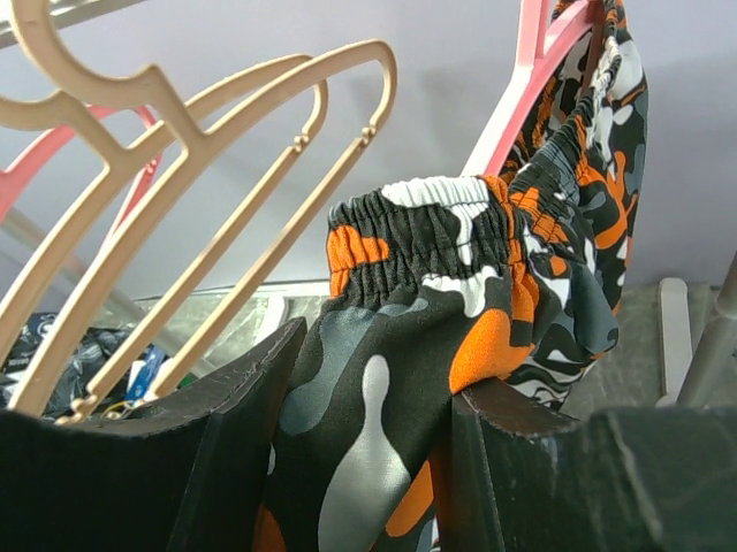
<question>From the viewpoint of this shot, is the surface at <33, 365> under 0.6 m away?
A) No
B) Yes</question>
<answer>B) Yes</answer>
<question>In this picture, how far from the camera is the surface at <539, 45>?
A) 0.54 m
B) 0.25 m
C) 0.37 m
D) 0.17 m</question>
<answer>D) 0.17 m</answer>
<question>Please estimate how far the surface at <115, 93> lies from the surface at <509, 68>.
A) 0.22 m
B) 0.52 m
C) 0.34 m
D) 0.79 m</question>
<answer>C) 0.34 m</answer>
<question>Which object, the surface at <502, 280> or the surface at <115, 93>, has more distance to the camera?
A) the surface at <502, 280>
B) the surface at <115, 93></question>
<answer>B) the surface at <115, 93></answer>
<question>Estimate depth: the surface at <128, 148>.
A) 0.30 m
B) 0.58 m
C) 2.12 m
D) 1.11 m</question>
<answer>A) 0.30 m</answer>
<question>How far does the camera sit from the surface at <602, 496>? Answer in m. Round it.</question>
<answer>0.03 m.</answer>
